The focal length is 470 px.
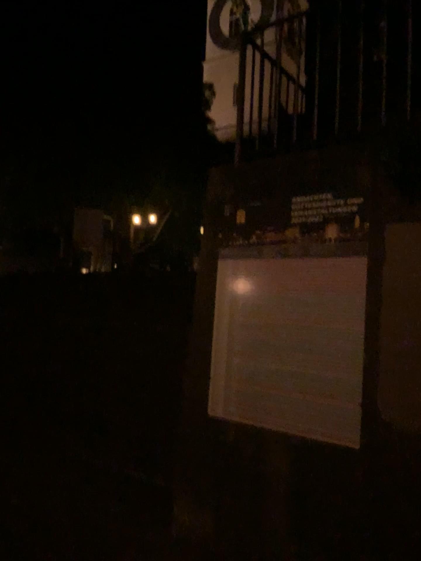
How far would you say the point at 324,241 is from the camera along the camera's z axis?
8.07 feet

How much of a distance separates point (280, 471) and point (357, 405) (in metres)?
0.56

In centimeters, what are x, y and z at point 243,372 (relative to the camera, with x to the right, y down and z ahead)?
(19, 56, 269)

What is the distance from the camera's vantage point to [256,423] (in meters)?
2.61

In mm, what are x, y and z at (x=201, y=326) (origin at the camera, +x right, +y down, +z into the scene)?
(-49, 321, 2908)

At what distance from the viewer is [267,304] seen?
2.63 meters

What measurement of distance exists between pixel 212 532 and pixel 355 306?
155 cm

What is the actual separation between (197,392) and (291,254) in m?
1.03

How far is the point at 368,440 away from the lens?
223cm

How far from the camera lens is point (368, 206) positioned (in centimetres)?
234

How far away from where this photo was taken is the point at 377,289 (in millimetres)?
2271

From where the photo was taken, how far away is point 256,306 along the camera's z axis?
2674mm

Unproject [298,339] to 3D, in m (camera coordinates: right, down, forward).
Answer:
(0.47, 0.35, 2.50)

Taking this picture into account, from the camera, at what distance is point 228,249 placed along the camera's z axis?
2826 mm

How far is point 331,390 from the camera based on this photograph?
7.77 ft
